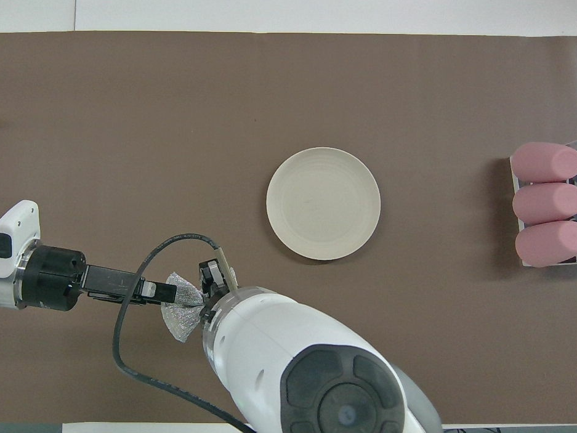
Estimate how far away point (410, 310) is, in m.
0.839
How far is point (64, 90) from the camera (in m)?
0.885
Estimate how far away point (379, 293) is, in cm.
84.2
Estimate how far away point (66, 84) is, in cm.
88.4
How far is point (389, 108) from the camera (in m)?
0.882
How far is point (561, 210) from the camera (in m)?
0.703
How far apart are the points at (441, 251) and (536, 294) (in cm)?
20.6
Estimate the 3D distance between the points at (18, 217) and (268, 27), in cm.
66.2
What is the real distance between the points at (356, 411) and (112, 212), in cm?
72.7
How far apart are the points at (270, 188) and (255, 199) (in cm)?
4.1
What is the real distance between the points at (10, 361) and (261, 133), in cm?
66.6
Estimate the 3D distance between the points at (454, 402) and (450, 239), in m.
0.314
